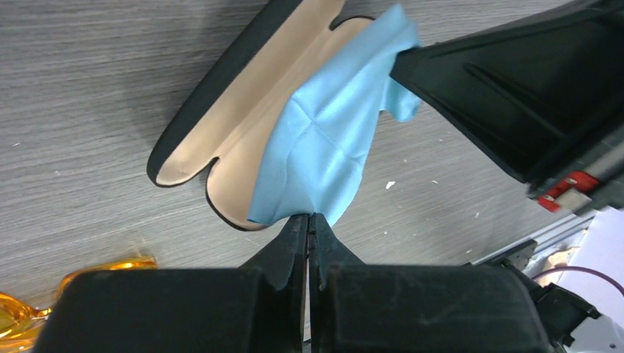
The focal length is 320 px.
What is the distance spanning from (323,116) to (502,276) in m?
0.127

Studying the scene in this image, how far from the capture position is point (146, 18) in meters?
0.165

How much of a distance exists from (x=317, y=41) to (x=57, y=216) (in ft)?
0.634

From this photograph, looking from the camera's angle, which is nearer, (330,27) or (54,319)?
(54,319)

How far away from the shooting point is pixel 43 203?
0.183 m

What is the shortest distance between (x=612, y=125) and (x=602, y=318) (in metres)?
0.430

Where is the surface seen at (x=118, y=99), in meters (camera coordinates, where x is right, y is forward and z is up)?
(-0.108, 0.176, 0.044)

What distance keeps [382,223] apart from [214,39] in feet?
0.783

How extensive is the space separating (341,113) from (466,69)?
0.058 meters

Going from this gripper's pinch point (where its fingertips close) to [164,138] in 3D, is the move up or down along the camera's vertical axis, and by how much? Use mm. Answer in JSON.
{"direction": "up", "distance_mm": 37}

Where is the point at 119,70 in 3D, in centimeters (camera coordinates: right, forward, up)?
(-10.4, 17.0, 5.8)

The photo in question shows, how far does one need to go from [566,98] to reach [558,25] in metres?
0.028

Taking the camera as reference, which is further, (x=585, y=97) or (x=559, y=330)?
(x=559, y=330)

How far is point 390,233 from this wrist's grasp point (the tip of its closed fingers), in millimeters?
225

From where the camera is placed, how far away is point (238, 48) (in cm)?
14.6

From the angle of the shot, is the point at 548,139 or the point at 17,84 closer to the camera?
the point at 548,139

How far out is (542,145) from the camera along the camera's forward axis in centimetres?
13.0

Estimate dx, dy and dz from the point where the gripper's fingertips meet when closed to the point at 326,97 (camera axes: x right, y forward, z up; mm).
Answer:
(9, 3, 57)

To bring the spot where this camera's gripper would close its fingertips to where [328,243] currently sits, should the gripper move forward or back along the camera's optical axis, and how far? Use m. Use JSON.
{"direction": "back", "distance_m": 0.049}

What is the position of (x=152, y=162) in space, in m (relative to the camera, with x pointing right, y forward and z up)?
(-0.076, 0.152, 0.008)

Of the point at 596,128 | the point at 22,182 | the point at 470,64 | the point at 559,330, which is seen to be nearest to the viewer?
the point at 596,128

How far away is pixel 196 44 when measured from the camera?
181 millimetres

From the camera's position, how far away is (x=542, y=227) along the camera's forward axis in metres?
0.551

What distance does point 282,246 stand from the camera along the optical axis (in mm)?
98

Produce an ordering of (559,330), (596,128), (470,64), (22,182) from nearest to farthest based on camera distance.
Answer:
(596,128) < (470,64) < (22,182) < (559,330)

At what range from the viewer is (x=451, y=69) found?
14.2cm

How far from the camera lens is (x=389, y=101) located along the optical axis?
6.86 inches
